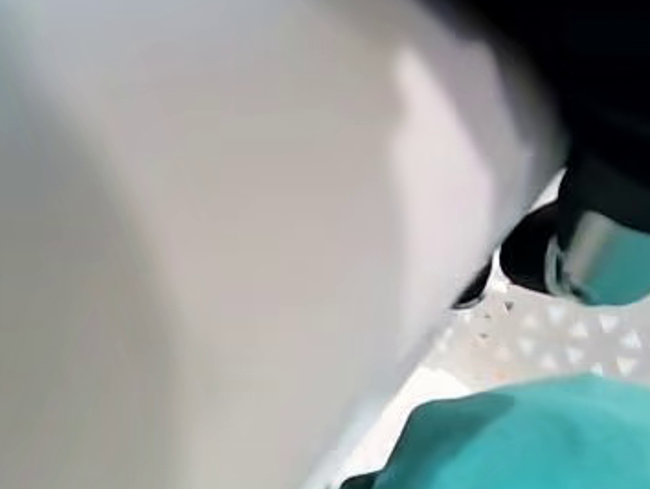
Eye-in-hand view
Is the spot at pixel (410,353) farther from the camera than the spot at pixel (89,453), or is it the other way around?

The spot at pixel (410,353).

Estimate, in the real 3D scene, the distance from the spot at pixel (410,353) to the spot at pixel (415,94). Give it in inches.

Around 1.2 inches.

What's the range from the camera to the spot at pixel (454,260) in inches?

Around 2.7 inches.

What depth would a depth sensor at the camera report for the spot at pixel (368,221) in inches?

Around 2.4 inches.

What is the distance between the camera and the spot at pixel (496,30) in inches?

Around 2.7 inches.

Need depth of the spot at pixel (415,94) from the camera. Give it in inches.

Around 2.5 inches.

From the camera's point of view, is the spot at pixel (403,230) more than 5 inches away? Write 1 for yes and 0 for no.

0

